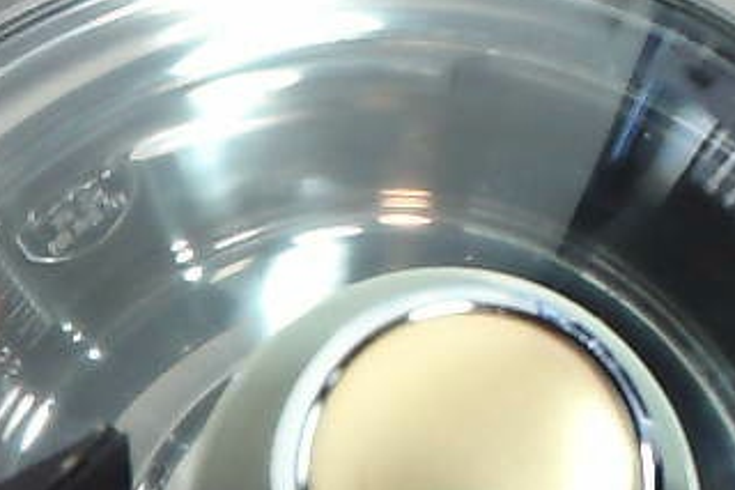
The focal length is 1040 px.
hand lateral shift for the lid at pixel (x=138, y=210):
left by 7 cm
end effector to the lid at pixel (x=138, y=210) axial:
10 cm
